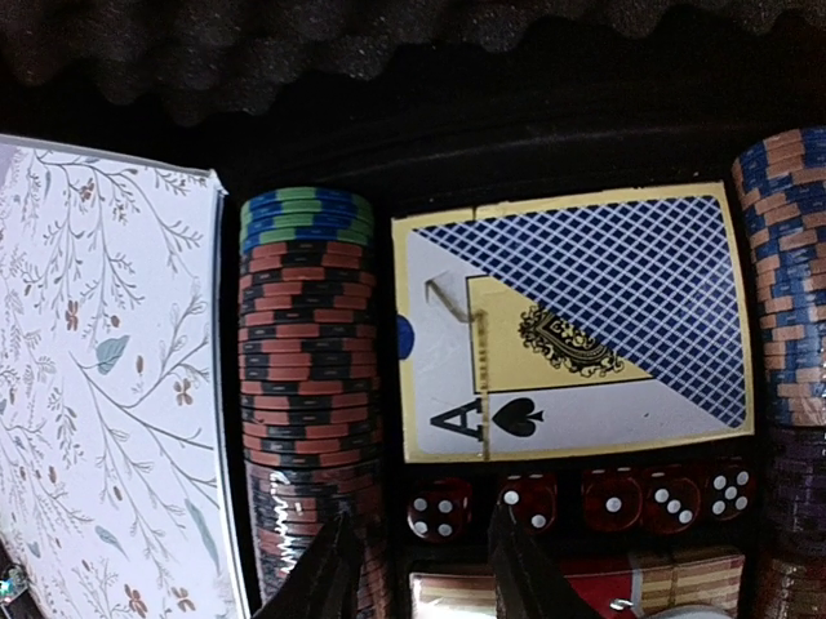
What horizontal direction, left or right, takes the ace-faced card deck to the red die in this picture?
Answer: Left.
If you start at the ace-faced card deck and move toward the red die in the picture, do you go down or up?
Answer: Down.
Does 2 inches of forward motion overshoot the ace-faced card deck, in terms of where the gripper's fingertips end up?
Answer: Yes.
